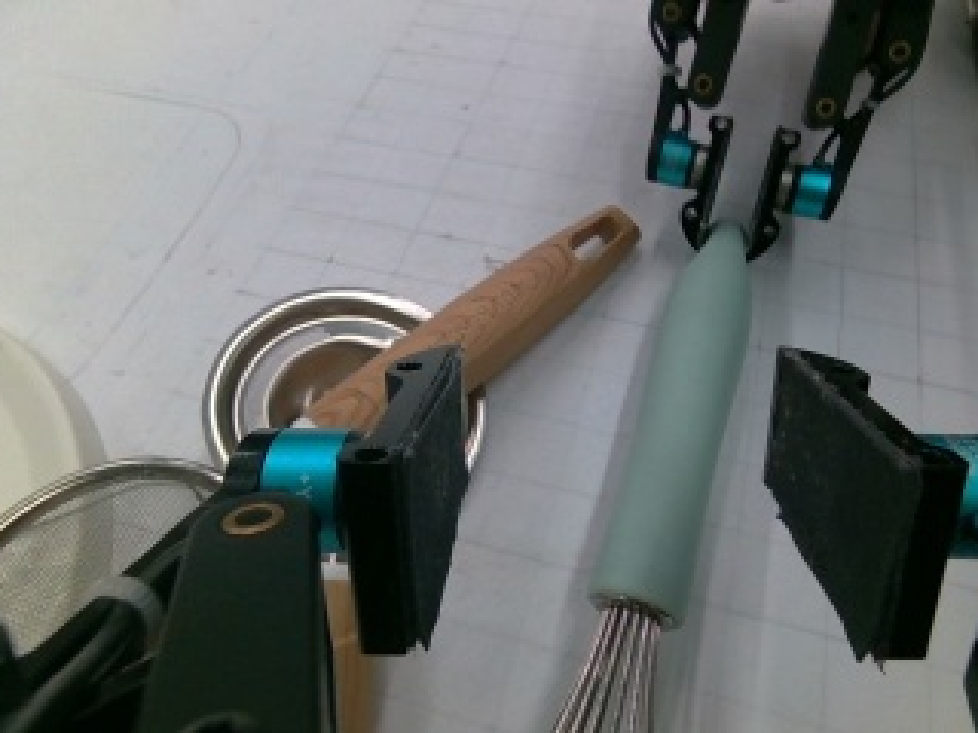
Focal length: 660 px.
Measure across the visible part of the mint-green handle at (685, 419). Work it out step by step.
Actual span ≈ 2.1 cm
Endpoints: (641, 408), (721, 429)
Span in pixels = sqrt((721 - 641)^2 + (429 - 408)^2) = 83 px
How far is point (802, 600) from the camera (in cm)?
16.2
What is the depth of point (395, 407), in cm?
8.5
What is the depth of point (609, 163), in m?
0.245
